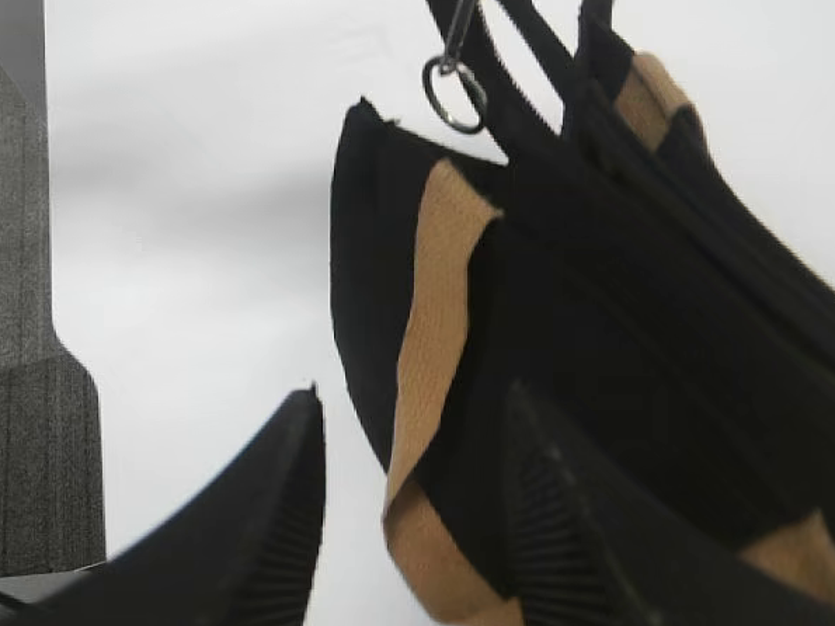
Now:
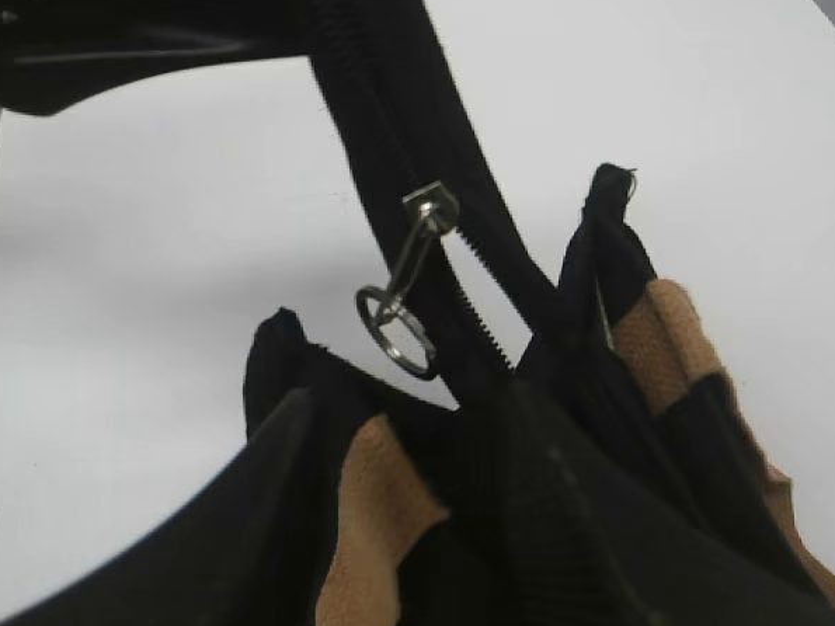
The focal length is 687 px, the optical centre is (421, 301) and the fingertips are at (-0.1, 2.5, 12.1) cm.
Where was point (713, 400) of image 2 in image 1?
[688, 129]
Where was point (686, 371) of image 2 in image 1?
[664, 110]
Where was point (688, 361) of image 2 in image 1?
[665, 103]
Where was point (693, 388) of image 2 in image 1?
[672, 121]
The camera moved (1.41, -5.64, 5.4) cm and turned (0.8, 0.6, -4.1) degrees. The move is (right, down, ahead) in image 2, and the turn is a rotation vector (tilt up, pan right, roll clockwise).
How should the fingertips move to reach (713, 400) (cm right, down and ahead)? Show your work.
In image 1: (688, 129)
Lens distortion: small
With the camera's turn undone = (688, 129) rotated by (-0.8, -0.6, 4.1) degrees = (690, 159)
Disparity in y = 159 - 400 = -241 px
Pixels from centre = 159 - 301 = -142 px
Depth = (focal length * move down - pixels from centre * move ahead) / disparity = (687 * (-5.64) - (-142) * 5.4) / (-241) = (-3874.68 - (-766.8)) / (-241) = -3107.88 / (-241) = 12.9 cm
Right of the camera = (x - centre x) * depth / focal length = (713 - 421) * 12.9 / 687 = 5.5 cm
Down from the camera = (y - centre y) * depth / focal length = (400 - 301) * 12.9 / 687 = 1.9 cm
Offset = (right, down, depth) - fingertips = (5.5, 1.9, 12.9) - (-0.1, 2.5, 12.1) = (5.6, -0.6, 0.8) cm
Between the fingers? no
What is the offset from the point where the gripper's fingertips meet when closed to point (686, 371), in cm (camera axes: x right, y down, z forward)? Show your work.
In image 1: (664, 110)
Lens distortion: small
With the camera's turn undone = (664, 110) rotated by (-0.8, -0.6, 4.1) degrees = (668, 138)
Disparity in y = 138 - 371 = -233 px
Pixels from centre = 138 - 301 = -163 px
Depth = (focal length * move down - pixels from centre * move ahead) / disparity = (687 * (-5.64) - (-163) * 5.4) / (-233) = (-3874.68 - (-880.2)) / (-233) = -2994.48 / (-233) = 12.9 cm
Right of the camera = (x - centre x) * depth / focal length = (686 - 421) * 12.9 / 687 = 5.0 cm
Down from the camera = (y - centre y) * depth / focal length = (371 - 301) * 12.9 / 687 = 1.3 cm
Offset = (right, down, depth) - fingertips = (5.0, 1.3, 12.9) - (-0.1, 2.5, 12.1) = (5.1, -1.2, 0.8) cm
Between the fingers? no
